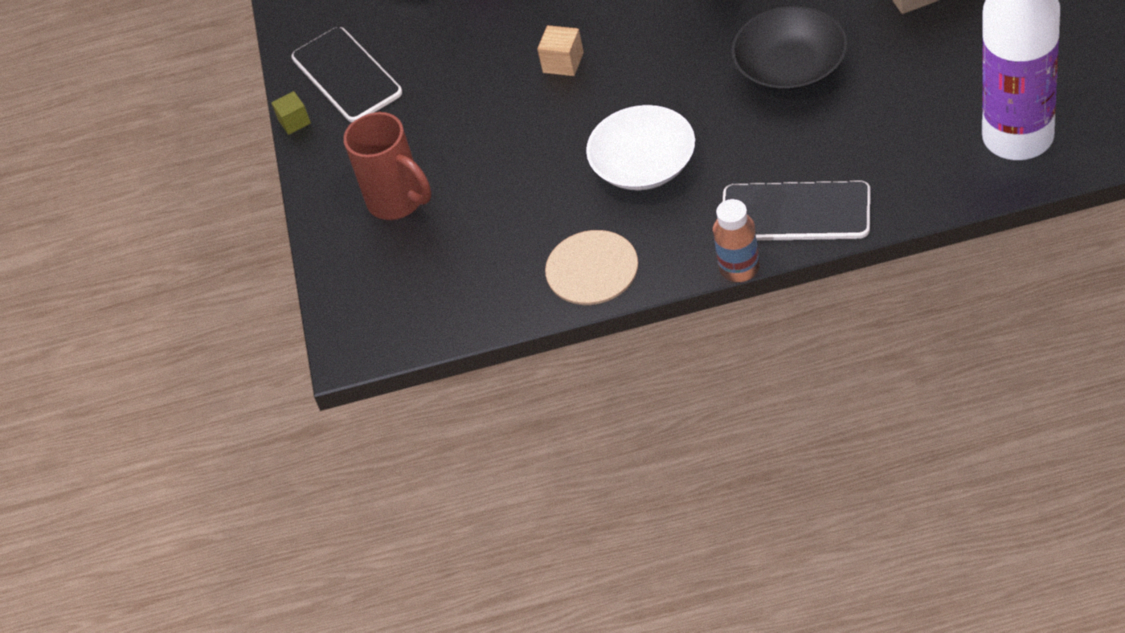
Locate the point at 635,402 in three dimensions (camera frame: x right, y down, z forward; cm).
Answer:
(10.4, 12.3, 288.4)

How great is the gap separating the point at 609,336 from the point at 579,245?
792mm

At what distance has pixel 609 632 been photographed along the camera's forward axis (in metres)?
2.66

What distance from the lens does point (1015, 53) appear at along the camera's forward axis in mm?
2039

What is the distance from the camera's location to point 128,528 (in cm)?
288.8

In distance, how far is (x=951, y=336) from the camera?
286.6cm

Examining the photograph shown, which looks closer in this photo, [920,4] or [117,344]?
[920,4]

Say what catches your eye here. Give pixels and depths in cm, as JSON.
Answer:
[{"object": "block", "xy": [291, 112], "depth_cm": 234.3}, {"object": "bottle", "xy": [735, 242], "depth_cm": 207.1}]

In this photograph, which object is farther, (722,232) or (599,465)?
(599,465)

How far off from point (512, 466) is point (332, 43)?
28.09 inches

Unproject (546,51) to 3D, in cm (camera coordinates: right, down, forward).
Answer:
(-1.9, -30.7, 232.9)

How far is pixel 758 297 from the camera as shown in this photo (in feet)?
9.73

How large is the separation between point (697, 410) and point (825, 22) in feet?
2.41

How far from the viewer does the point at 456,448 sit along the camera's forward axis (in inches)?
113.53

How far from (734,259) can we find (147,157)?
1.54 m

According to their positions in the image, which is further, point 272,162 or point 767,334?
point 272,162

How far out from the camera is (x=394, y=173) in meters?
2.20

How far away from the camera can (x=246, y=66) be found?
3448mm
